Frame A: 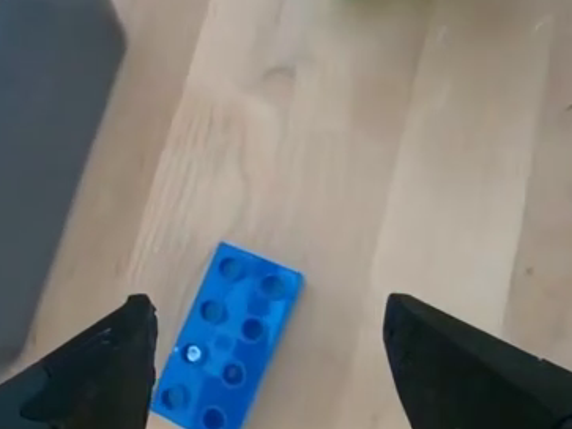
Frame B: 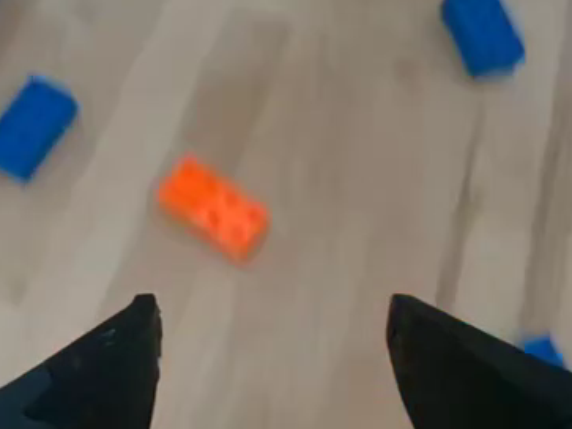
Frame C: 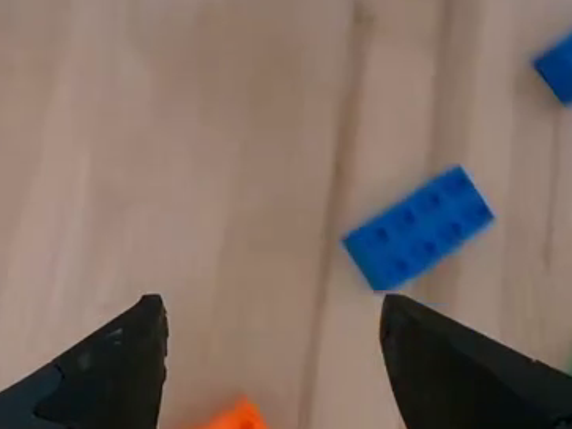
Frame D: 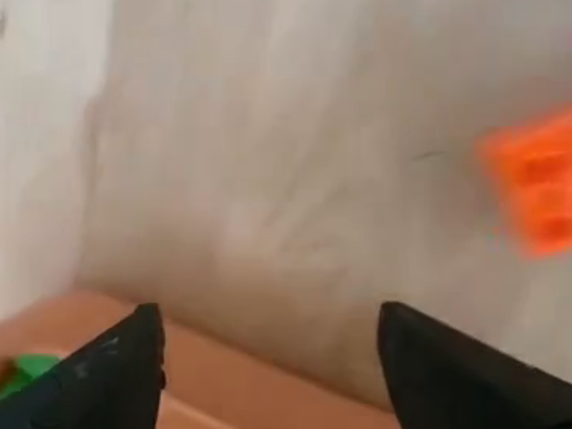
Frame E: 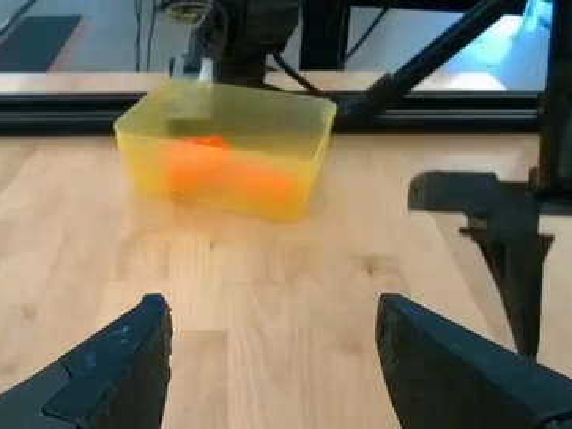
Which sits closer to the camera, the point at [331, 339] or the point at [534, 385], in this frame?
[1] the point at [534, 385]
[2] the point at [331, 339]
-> [1] the point at [534, 385]
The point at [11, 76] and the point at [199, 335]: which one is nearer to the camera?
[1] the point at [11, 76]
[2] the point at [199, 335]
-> [2] the point at [199, 335]
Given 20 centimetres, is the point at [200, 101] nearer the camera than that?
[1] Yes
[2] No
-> [2] No
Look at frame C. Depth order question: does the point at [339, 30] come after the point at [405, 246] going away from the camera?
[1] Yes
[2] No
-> [1] Yes
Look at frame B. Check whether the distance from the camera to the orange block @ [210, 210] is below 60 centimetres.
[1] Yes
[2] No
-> [1] Yes
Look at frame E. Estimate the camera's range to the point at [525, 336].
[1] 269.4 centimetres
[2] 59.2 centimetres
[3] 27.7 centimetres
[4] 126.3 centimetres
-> [3] 27.7 centimetres
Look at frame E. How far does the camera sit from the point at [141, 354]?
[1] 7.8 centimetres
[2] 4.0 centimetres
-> [1] 7.8 centimetres
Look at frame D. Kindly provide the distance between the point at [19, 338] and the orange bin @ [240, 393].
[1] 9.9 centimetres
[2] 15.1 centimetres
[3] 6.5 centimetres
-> [3] 6.5 centimetres
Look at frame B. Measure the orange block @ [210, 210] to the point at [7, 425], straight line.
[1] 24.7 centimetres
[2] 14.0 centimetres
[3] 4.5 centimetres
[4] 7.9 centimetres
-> [1] 24.7 centimetres
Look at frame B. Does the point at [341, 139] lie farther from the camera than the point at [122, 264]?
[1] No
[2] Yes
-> [2] Yes
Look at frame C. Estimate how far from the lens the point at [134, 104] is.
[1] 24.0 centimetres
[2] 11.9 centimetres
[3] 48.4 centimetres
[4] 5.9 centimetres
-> [1] 24.0 centimetres
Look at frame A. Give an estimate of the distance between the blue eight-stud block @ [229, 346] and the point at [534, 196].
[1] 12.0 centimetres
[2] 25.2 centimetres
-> [1] 12.0 centimetres
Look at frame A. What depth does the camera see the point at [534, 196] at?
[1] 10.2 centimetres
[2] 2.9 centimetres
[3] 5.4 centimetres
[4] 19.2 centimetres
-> [4] 19.2 centimetres
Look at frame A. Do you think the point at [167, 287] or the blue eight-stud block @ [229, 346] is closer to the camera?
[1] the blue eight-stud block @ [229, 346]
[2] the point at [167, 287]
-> [1] the blue eight-stud block @ [229, 346]
